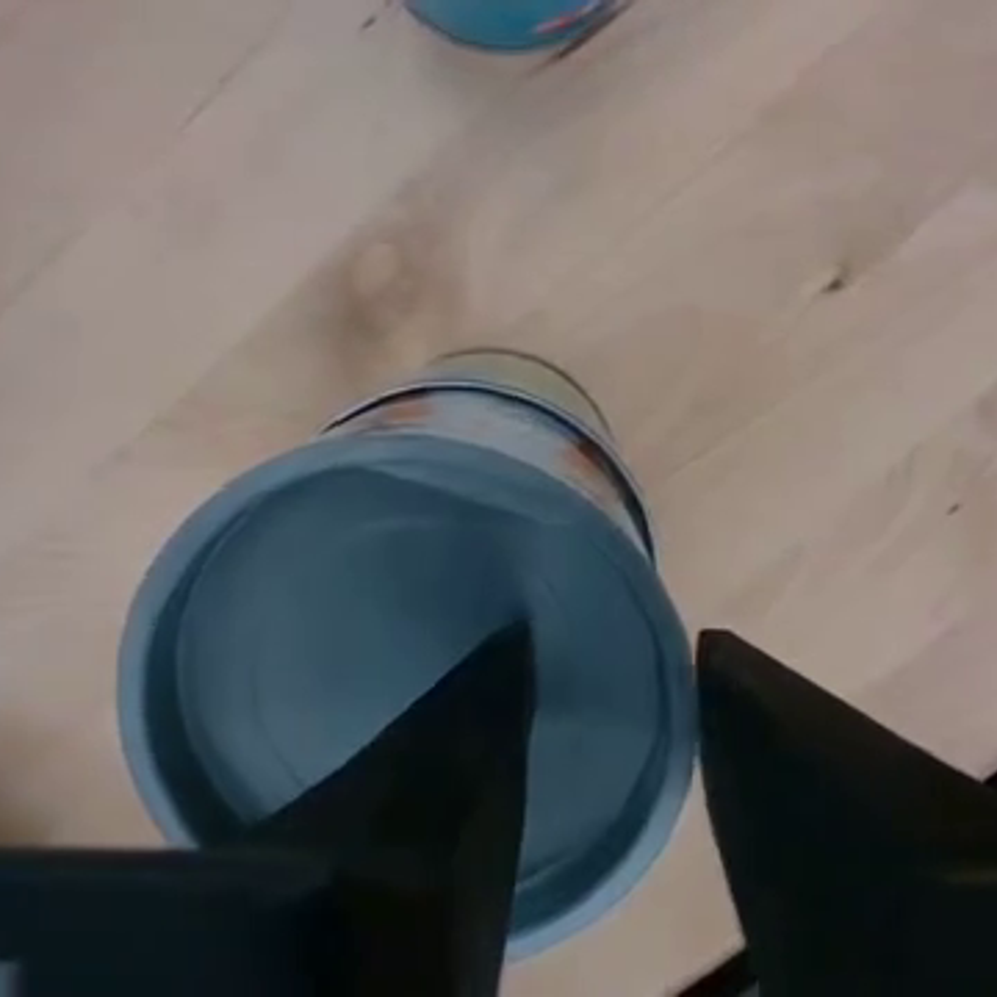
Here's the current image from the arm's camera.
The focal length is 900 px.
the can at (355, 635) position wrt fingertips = left by 3.0 cm / up by 0.4 cm / forward by 0.0 cm
